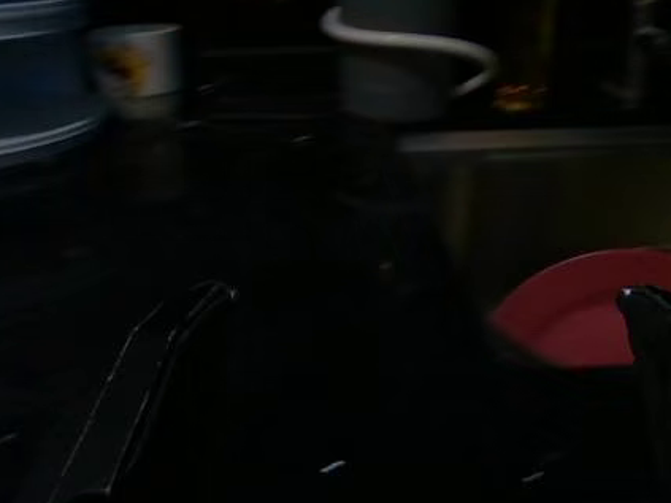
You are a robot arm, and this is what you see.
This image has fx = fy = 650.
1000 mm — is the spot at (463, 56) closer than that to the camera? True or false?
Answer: True.
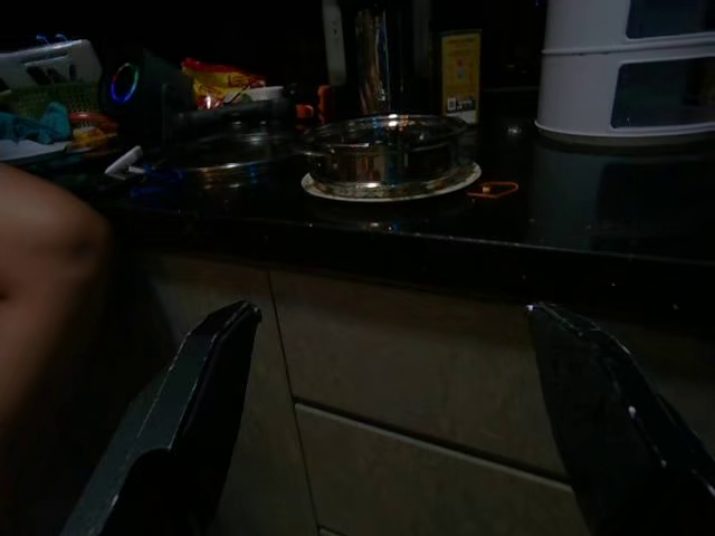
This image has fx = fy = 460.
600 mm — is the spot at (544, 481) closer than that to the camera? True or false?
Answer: True.
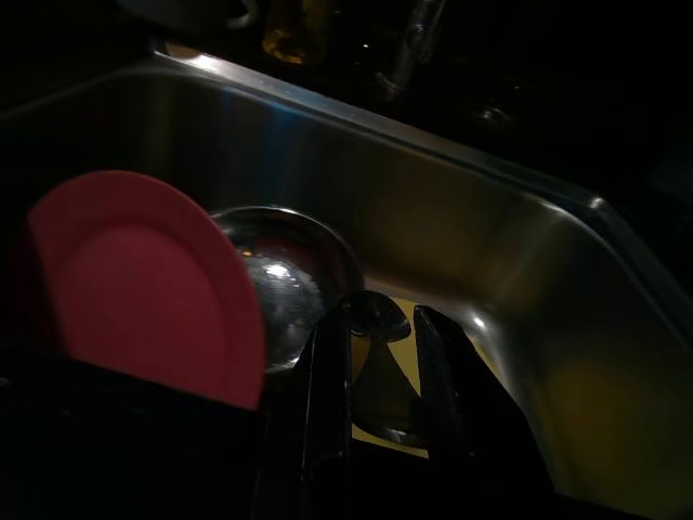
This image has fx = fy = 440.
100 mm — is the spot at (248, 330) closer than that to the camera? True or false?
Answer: False.
